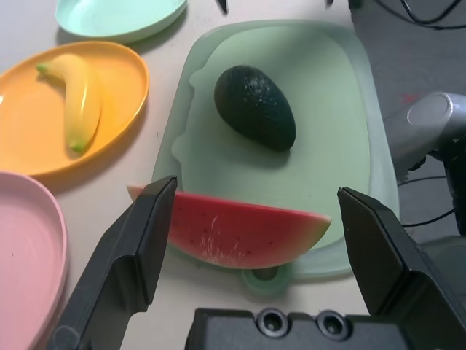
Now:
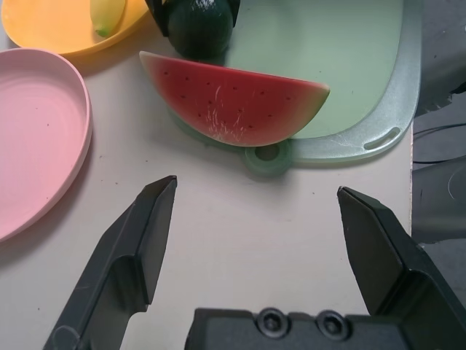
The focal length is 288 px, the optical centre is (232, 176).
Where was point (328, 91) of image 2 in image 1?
[329, 222]
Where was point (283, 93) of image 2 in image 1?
[285, 223]
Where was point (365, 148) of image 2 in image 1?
hidden
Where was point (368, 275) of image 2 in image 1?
on the gripper
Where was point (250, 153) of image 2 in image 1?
[247, 274]
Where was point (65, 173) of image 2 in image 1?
[31, 315]
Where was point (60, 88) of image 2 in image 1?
[28, 210]
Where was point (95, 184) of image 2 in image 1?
hidden
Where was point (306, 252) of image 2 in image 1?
out of view
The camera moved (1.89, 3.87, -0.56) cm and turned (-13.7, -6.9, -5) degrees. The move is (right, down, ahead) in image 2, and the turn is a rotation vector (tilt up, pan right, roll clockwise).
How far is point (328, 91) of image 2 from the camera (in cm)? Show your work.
Match in image 1: (329, 222)
Lens distortion: small
With the camera's turn undone = (329, 222) rotated by (13.7, 6.9, 5) degrees = (366, 163)
Parallax in y = 163 - 91 = 72 px
Pixels from centre = 163 - 176 = -13 px
Depth = (focal length * move down - pixels from centre * move ahead) / parallax = (288 * 3.87 - (-13) * (-0.56)) / 72 = (1114.56 - 7.28) / 72 = 1107.28 / 72 = 15.4 cm
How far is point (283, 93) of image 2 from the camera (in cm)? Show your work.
Match in image 1: (285, 223)
Lens distortion: small
With the camera's turn undone = (285, 223) rotated by (13.7, 6.9, 5) degrees = (320, 160)
Parallax in y = 160 - 93 = 67 px
Pixels from centre = 160 - 176 = -16 px
Depth = (focal length * move down - pixels from centre * move ahead) / parallax = (288 * 3.87 - (-16) * (-0.56)) / 67 = (1114.56 - 8.96) / 67 = 1105.6 / 67 = 16.5 cm
